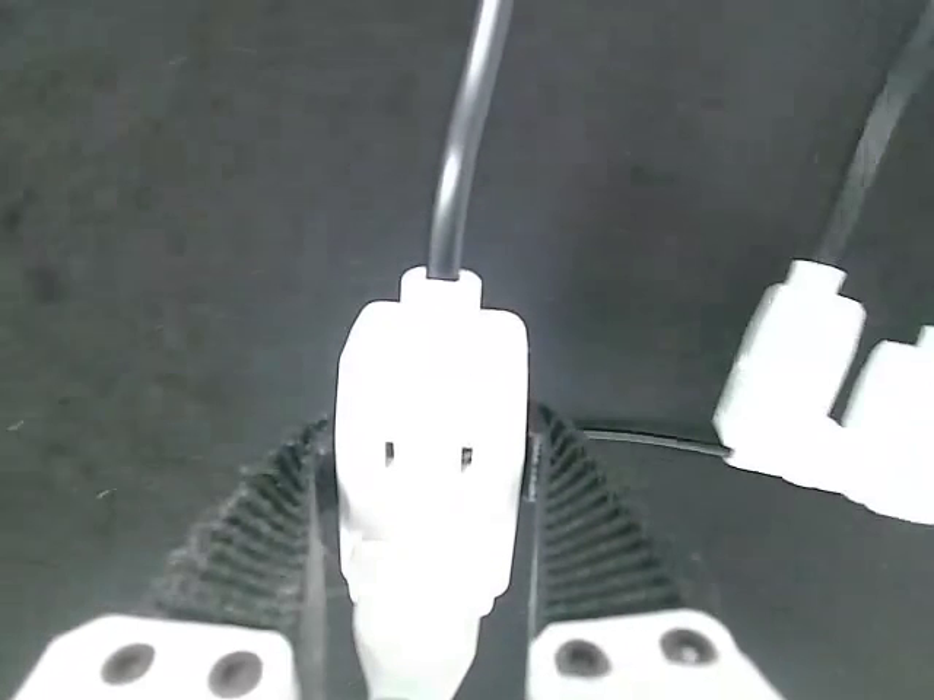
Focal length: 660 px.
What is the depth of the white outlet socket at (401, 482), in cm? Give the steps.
True span ≈ 3.3 cm
Opposite edges: (336, 481), (520, 486)
Span in pixels = sqrt((520 - 336)^2 + (486 - 481)^2) = 184 px
Depth = focal length * true span / span in pixels = 660 * 3.3 / 184 = 11.8 cm
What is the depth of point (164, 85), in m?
0.174
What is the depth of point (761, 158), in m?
0.187
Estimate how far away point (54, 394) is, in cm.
19.3
